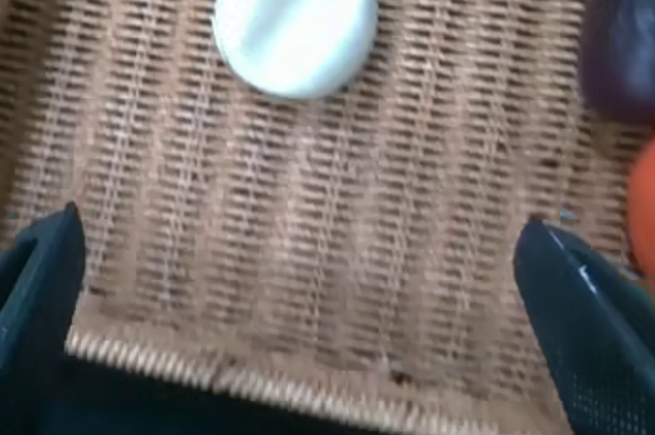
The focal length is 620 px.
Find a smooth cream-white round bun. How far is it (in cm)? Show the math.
Location: (292, 23)
Endpoints: (214, 7), (375, 7)
Size in the image = 375 - 214 = 161 px
Real size ≈ 5.7 cm
Depth = focal length · real size / size in the image = 620 · 5.7 / 161 = 22.0 cm
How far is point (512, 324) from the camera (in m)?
0.234
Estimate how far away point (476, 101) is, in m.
0.243
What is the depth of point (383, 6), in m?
0.248
